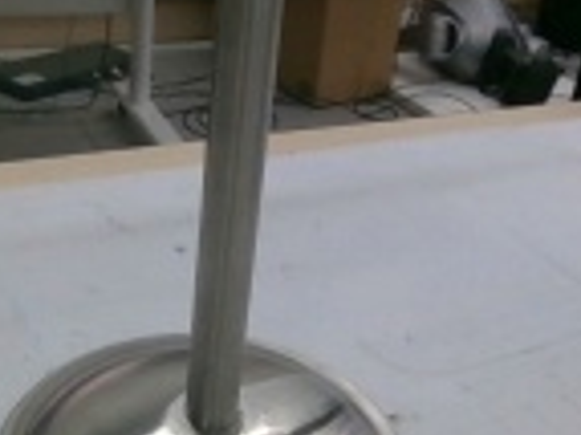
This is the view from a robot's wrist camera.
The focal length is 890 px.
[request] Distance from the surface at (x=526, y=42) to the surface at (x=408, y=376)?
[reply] 2.43 m
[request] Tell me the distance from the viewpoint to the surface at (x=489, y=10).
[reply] 2.72 m
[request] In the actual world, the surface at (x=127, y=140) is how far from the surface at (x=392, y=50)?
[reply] 0.80 m
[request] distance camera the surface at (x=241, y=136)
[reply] 0.26 m
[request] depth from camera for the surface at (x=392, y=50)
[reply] 2.48 m
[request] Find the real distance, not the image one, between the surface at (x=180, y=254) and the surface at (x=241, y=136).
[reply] 0.20 m
